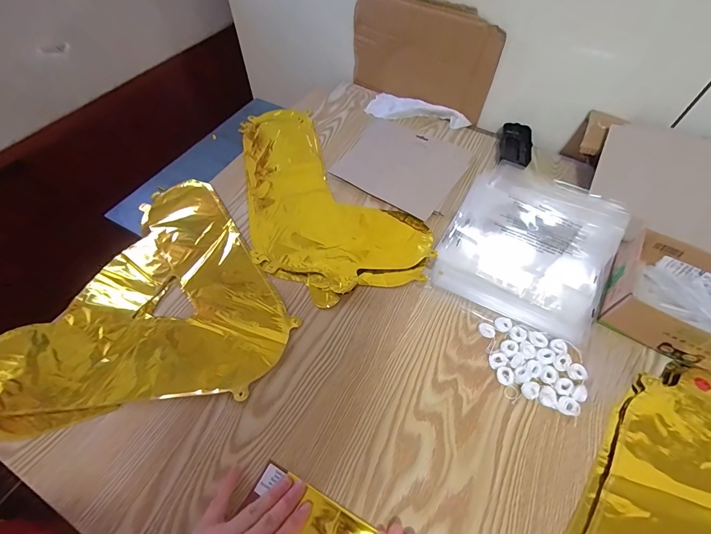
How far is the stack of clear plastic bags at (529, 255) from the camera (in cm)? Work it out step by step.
Endpoints: (453, 217), (606, 281)
True span: about 24.7 cm
Span in the image = sqrt((606 - 453)^2 + (281 - 217)^2) = 166 px
Focal length: about 340 px
Depth = focal length * true span / span in the image = 340 * 24.7 / 166 = 50.6 cm
